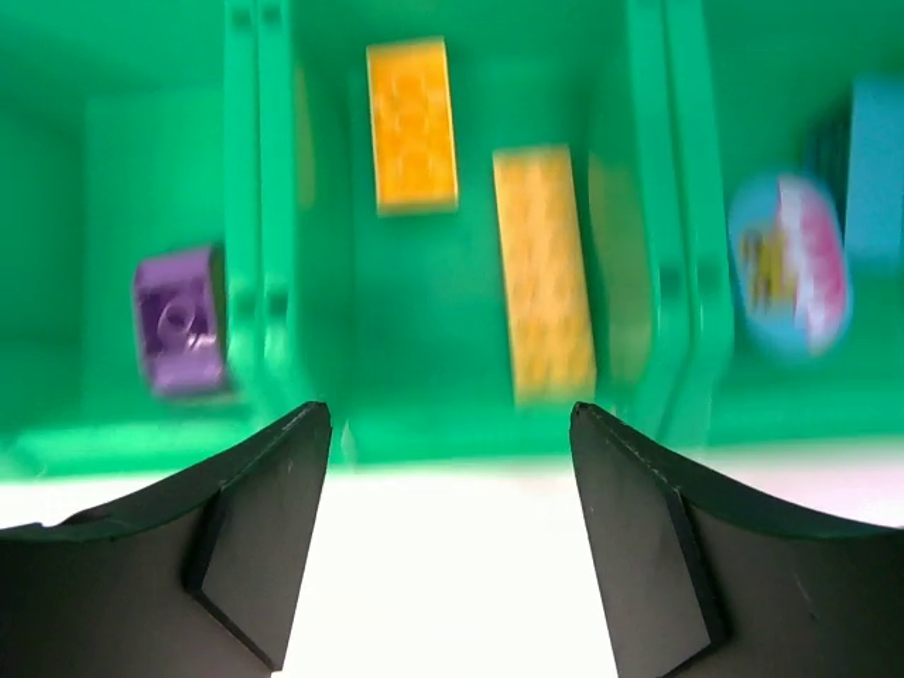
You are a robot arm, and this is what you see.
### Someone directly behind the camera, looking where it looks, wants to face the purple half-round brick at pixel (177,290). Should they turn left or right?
left

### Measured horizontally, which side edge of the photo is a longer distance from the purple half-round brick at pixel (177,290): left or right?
right

